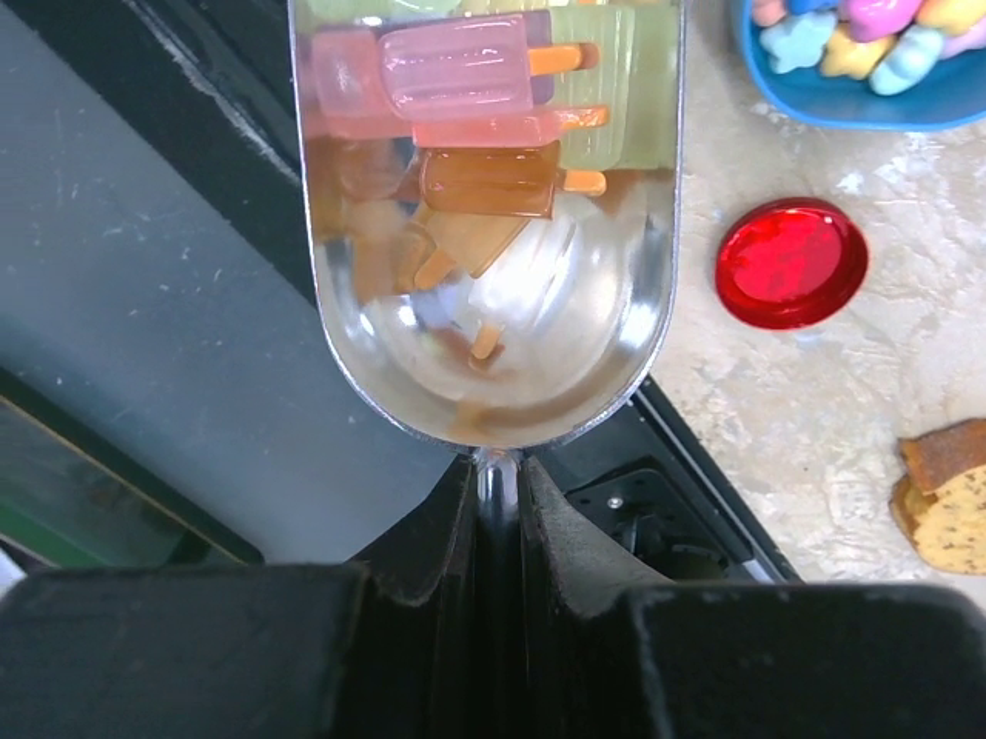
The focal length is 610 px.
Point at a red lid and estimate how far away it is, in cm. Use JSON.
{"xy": [789, 262], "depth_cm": 27.9}
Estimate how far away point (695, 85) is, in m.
0.239
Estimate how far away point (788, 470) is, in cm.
37.2
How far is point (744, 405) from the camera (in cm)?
34.3
